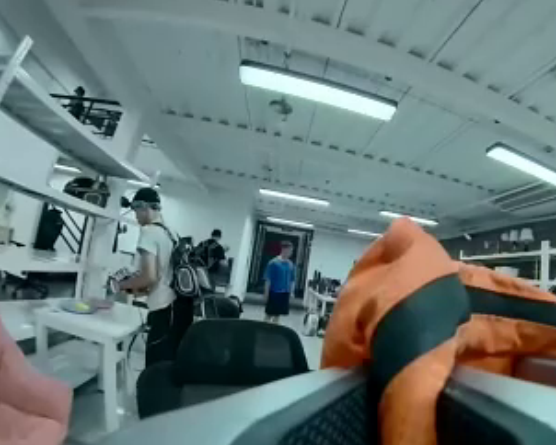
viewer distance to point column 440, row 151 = 9.4 ft
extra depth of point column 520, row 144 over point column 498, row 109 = 1.6 ft
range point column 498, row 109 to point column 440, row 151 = 4.0 ft
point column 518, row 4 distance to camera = 3.1 ft
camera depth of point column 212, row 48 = 7.7 ft
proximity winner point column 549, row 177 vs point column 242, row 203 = point column 549, row 177
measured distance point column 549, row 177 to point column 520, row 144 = 1.6 ft
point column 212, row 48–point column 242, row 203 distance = 9.9 ft
